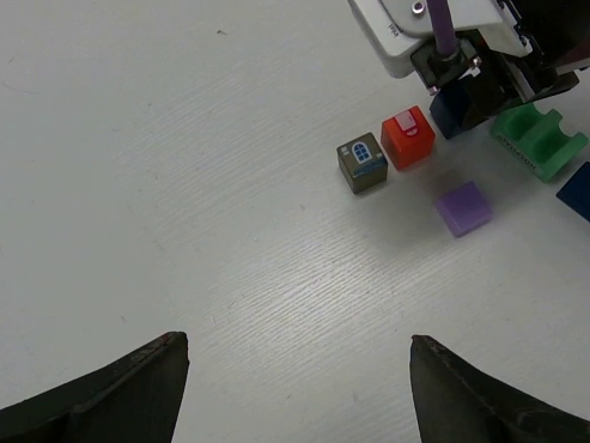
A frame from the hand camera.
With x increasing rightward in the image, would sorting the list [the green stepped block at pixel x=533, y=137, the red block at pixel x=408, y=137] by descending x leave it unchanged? yes
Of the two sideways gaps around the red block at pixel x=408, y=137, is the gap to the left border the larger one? yes
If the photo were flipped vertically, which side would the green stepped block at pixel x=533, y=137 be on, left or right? right
